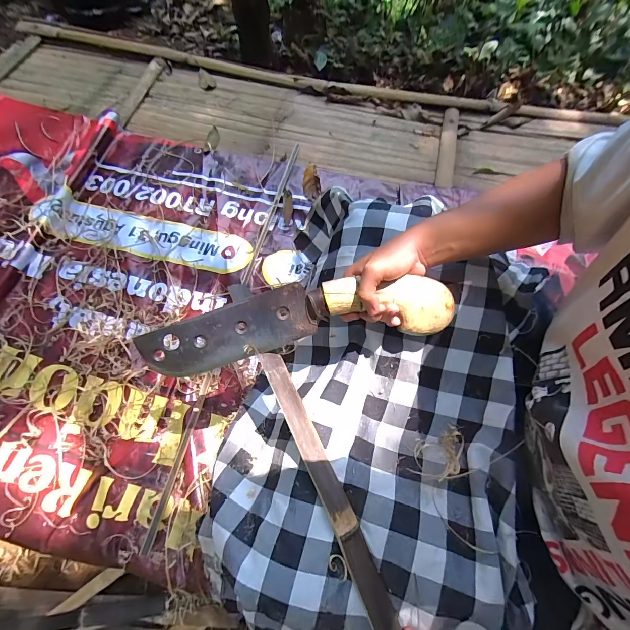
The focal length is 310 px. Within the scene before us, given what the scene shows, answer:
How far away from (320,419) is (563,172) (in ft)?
1.285

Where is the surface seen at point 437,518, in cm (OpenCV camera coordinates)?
(13.4, 22.3, 34.5)

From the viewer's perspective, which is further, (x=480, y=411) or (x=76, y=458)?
(x=76, y=458)

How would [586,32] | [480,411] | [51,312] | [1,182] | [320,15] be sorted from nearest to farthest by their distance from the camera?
1. [480,411]
2. [51,312]
3. [1,182]
4. [320,15]
5. [586,32]

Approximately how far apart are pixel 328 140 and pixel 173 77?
0.539m

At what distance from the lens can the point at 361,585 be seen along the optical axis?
1.035ft

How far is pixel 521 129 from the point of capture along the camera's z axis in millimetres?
820

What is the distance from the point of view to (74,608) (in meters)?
0.680

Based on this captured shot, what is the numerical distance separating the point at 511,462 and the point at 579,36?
2491 mm

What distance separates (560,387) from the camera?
1.040 feet

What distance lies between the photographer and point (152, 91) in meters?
0.917

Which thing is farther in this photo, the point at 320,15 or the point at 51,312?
the point at 320,15

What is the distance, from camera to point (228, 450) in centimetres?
43.2

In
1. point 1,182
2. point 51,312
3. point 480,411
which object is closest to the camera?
point 480,411

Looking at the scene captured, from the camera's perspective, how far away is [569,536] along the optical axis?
282 millimetres

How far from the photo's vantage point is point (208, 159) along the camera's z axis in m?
0.782

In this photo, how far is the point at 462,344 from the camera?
1.350 feet

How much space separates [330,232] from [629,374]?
0.422m

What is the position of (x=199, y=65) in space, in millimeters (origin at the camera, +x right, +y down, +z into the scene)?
(-349, -753, 948)

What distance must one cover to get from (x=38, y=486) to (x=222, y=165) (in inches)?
29.26

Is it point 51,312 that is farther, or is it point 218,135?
point 218,135

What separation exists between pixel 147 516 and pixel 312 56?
190.1 cm

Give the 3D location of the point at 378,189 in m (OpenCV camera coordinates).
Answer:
(0.150, -0.296, 0.743)
